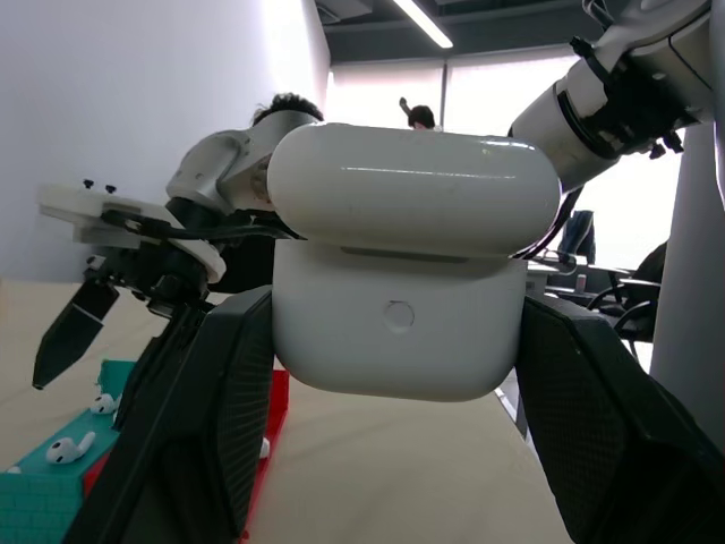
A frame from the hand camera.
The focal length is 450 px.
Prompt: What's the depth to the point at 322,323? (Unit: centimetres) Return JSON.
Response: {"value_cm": 8.8}

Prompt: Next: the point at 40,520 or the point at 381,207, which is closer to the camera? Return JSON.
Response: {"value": "point at 381,207"}

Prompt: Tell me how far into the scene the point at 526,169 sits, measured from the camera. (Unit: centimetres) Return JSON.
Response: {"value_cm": 7.5}

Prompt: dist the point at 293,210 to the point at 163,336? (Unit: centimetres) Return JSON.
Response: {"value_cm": 23.0}

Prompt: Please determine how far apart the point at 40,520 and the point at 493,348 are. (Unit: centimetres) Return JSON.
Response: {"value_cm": 26.6}

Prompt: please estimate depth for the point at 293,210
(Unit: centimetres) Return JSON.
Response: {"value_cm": 7.8}

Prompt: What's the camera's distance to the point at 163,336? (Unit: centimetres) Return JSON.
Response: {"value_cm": 27.4}

